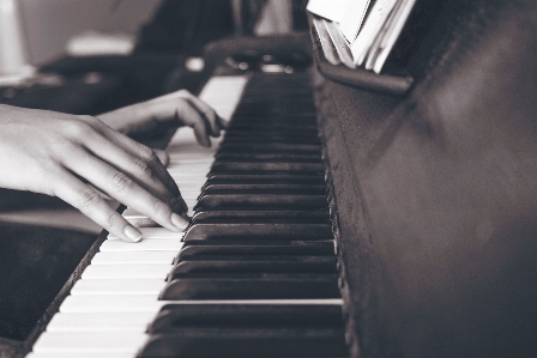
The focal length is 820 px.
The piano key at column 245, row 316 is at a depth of 0.412 metres.
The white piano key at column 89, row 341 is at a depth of 0.409 metres.
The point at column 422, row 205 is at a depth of 0.449 metres.
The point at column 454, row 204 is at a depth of 0.432 metres.
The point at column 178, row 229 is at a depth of 0.504 metres.
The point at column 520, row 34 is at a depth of 0.465 metres.
